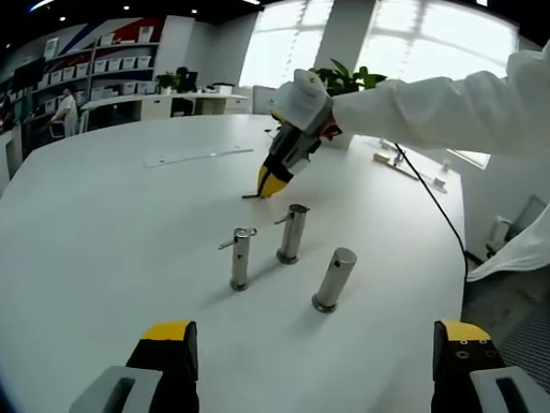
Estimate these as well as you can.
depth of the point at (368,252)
288 mm

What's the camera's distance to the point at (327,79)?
791 mm

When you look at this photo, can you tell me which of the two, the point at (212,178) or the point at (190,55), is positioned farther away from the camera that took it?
The point at (190,55)

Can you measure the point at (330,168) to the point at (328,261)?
376 mm

